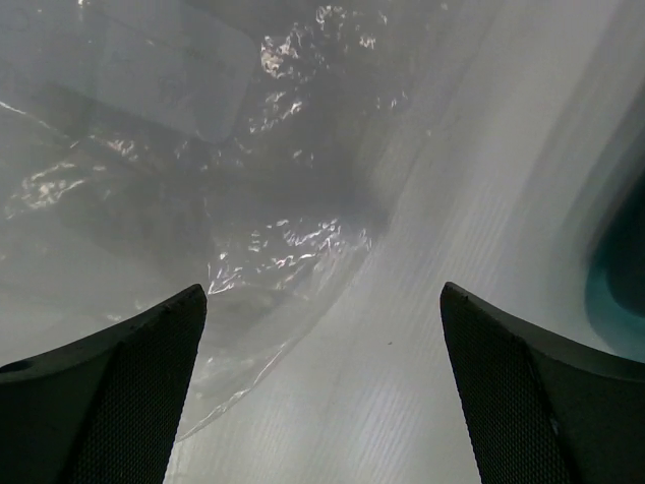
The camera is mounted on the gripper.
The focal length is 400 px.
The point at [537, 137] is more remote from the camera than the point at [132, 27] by four centimetres.
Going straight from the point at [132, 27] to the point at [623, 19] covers nineteen centimetres.
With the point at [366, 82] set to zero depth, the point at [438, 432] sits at nine centimetres.
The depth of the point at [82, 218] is fifteen centimetres.
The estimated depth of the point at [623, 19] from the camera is sixteen centimetres.
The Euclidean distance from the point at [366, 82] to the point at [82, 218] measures twelve centimetres.
